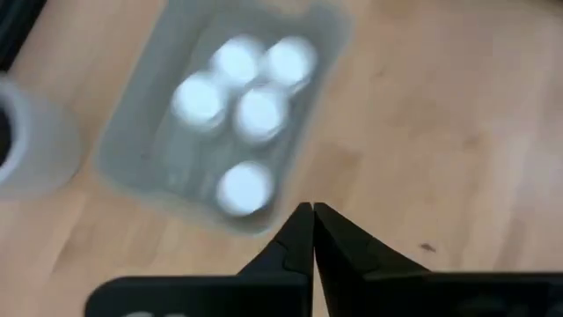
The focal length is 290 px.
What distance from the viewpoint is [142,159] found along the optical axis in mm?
272

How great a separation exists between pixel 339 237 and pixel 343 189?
22.6 cm

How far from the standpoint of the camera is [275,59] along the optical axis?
22.2cm

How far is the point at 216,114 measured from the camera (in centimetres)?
21.1

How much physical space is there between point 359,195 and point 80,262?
0.276 metres

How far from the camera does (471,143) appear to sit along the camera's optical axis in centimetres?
31.8

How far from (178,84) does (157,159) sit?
0.075 m

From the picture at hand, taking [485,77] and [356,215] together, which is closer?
[356,215]

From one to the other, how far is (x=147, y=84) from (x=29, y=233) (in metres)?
0.186

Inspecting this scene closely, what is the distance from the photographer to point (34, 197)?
25.6 cm

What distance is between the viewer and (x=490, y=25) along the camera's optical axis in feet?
1.087

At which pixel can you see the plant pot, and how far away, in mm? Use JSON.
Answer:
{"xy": [22, 145], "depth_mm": 194}

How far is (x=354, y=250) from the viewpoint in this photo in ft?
0.221

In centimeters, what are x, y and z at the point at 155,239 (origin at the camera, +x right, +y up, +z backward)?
(-12.3, -7.4, -27.0)

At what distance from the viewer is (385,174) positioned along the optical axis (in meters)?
0.303

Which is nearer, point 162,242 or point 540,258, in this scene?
point 162,242

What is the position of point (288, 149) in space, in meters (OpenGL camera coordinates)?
(0.004, 0.013, -0.292)

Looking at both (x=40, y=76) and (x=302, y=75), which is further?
(x=40, y=76)
